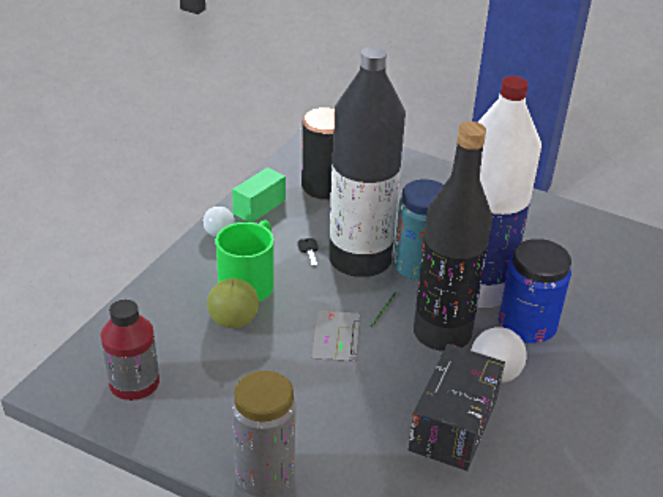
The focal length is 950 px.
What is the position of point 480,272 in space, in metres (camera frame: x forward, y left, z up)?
(1.112, -0.177, -0.028)

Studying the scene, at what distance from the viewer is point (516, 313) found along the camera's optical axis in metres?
1.16

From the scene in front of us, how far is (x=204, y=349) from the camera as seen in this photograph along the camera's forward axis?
1165mm

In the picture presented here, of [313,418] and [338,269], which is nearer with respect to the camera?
[313,418]

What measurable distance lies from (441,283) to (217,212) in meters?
0.36

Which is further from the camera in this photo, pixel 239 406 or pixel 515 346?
pixel 515 346

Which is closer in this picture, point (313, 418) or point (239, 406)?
point (239, 406)

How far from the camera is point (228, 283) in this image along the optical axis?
117.4 cm

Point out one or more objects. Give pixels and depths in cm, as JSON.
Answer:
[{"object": "block", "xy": [259, 194], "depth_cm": 135.0}, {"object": "box", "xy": [455, 406], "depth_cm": 101.5}, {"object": "mug", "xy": [247, 267], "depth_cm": 119.3}, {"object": "bottle", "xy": [130, 352], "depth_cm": 105.1}]

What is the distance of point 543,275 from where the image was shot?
111.4 cm

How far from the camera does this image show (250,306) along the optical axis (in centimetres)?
116.6

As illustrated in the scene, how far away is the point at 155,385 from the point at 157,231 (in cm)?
162.5

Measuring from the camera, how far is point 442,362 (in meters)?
1.07

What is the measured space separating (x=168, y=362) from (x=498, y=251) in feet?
1.40

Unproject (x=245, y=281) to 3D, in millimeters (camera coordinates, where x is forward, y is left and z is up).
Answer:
(1190, 107, -42)

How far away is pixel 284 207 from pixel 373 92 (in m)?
0.32

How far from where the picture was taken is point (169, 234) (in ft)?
8.81

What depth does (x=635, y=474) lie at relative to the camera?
3.376 ft
